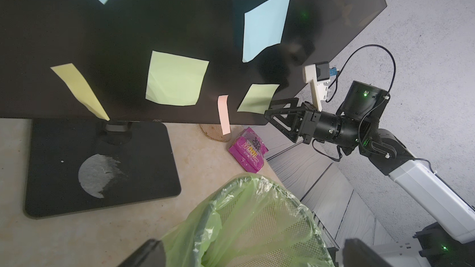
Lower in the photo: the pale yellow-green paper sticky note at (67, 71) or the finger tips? The finger tips.
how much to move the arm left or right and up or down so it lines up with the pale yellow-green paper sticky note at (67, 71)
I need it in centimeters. 19.0 centimetres left / 5.0 centimetres up.
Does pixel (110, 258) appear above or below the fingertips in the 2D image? Below.
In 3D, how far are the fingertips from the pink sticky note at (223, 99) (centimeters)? About 29.3 centimetres.
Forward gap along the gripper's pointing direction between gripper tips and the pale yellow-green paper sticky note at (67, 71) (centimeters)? About 14.8 centimetres.
